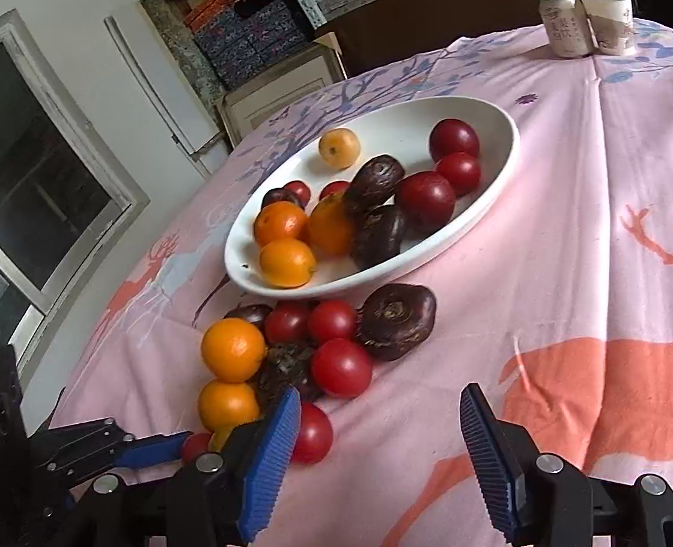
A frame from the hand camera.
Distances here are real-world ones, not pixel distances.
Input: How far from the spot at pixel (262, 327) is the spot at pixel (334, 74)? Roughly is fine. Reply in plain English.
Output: In the real scene, the spot at pixel (334, 74) and the spot at pixel (262, 327) are separated by 128 centimeters, point to point.
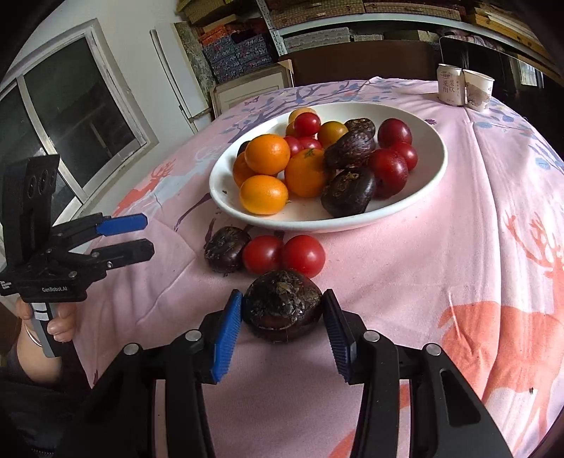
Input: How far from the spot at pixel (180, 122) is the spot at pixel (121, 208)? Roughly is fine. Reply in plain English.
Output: In the real scene, the spot at pixel (121, 208) and the spot at pixel (180, 122) are separated by 121 centimeters, point to point.
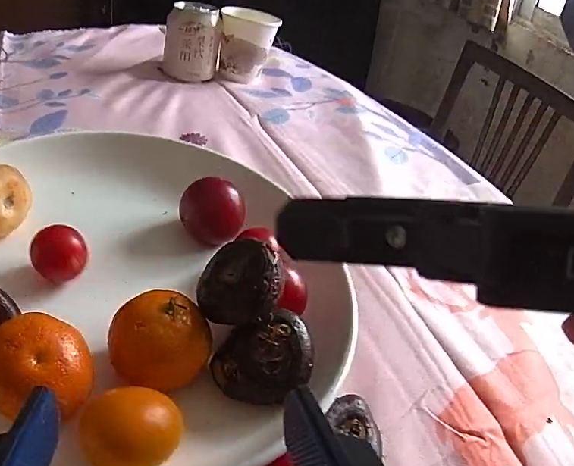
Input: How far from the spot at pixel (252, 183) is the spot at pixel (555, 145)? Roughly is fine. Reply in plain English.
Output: In the real scene, the spot at pixel (555, 145) and the spot at pixel (252, 183) are separated by 81 centimeters, point to point.
